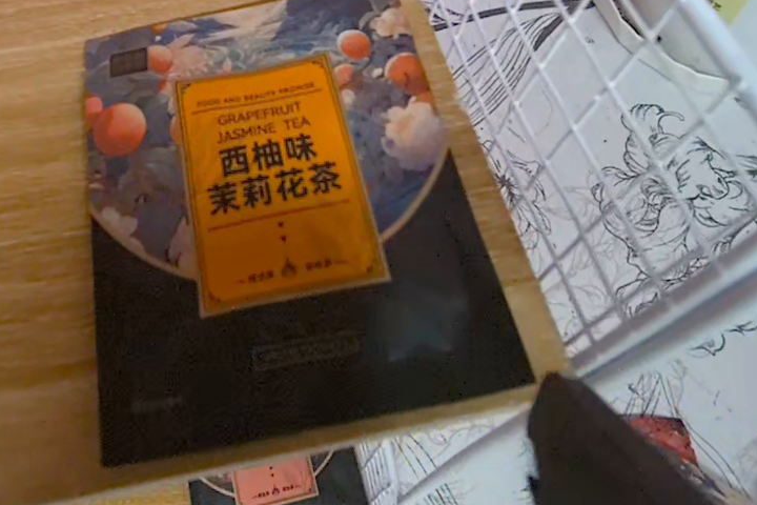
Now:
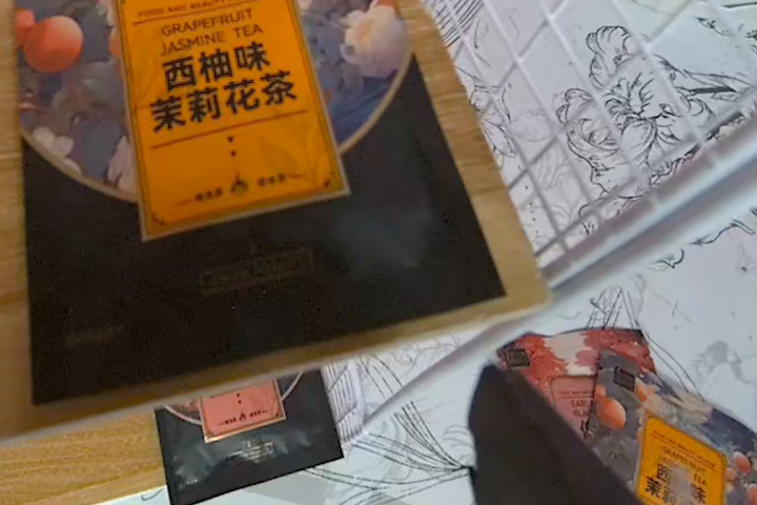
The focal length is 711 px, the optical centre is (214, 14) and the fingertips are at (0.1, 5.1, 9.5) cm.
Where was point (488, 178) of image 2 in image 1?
[519, 269]
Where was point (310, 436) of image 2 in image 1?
out of view
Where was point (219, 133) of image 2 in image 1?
[270, 218]
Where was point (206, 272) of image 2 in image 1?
[258, 349]
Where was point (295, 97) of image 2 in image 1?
[340, 187]
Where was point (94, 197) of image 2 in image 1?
[156, 274]
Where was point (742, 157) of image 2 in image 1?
[743, 270]
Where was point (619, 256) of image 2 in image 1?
[652, 344]
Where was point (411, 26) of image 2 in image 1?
[447, 122]
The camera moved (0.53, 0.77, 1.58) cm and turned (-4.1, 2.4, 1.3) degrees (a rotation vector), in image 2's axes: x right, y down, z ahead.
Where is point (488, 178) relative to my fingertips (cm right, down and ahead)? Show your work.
In image 1: (519, 269)
Lens distortion: small, but non-square pixels can throw off triangulation
Estimated depth ≈ 13.4 cm
Right of the camera ≈ 5.2 cm
Down from the camera ≈ 2.9 cm
From the fingertips = (right, down, depth) − fingertips = (5.2, 2.9, 13.4) − (0.1, 5.1, 9.5) = (5.1, -2.2, 3.9) cm
Between the fingers? no
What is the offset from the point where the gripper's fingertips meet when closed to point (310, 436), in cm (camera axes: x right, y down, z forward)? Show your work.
In image 1: out of view, so can't triangulate
Estimated depth ≈ 32.2 cm
Right of the camera ≈ 4.4 cm
Down from the camera ≈ 17.8 cm
From the fingertips = (right, down, depth) − fingertips = (4.4, 17.8, 32.2) − (0.1, 5.1, 9.5) = (4.3, 12.7, 22.7) cm
Between the fingers? no
